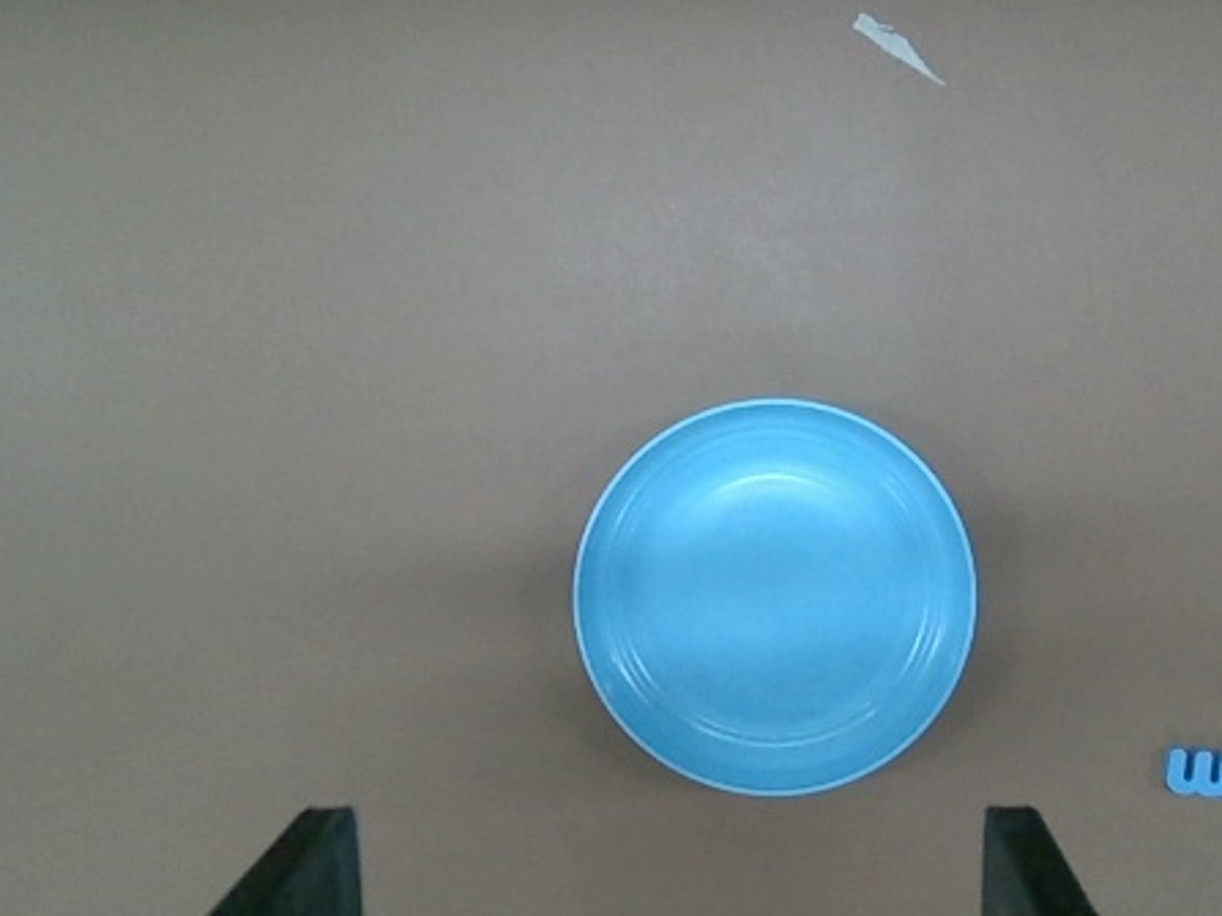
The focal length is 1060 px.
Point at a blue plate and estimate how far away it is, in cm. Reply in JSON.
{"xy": [772, 570], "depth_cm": 53.7}
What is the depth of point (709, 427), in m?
0.523
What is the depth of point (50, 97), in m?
0.534
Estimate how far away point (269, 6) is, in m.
0.531
